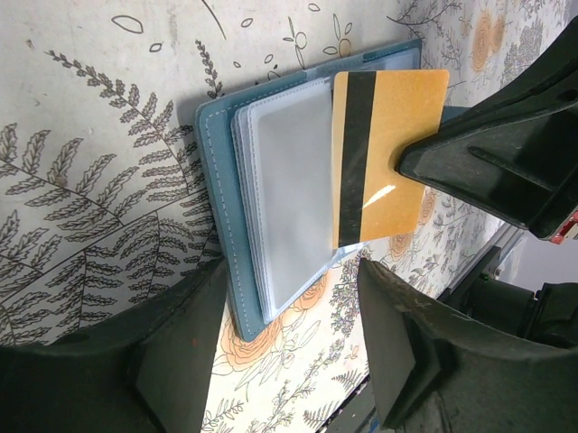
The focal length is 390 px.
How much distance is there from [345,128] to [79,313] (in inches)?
4.83

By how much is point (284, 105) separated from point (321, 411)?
0.202 metres

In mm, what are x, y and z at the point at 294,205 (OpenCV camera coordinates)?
(3, -5, 162)

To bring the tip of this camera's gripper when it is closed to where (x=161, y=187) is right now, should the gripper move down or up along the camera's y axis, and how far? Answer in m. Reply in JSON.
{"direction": "up", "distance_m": 0.030}

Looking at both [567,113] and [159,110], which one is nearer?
[159,110]

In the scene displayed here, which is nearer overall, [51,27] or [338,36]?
[51,27]

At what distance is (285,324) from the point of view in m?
0.197

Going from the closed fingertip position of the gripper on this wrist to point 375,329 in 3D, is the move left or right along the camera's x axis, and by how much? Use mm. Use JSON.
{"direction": "right", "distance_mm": 24}

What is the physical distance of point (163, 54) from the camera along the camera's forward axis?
0.116m

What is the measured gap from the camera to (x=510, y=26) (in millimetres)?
359

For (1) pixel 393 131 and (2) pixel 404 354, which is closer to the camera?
(2) pixel 404 354

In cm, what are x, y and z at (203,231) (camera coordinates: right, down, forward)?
(-3.1, 0.5, 14.3)

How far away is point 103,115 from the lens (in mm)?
108

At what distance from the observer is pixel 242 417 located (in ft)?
0.618

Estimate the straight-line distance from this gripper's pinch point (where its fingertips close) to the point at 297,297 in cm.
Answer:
3.9

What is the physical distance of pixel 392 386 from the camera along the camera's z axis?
96 millimetres

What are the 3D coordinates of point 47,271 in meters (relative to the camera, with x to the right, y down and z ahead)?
(-0.065, 0.015, 0.106)

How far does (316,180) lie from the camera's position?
169 millimetres

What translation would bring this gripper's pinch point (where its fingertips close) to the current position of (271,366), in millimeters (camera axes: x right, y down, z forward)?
(-11, 56, 47)

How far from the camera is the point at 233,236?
0.144 m

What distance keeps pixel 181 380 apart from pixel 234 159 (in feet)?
0.239

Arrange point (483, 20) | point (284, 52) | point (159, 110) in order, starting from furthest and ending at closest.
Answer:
point (483, 20) > point (284, 52) > point (159, 110)

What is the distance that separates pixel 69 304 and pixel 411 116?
0.500ft

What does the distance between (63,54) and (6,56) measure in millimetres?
12

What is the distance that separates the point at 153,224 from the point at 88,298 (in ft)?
0.095

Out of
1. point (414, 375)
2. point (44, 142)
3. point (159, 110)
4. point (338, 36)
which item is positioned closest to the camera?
point (414, 375)

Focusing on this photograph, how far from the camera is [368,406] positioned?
0.312 metres
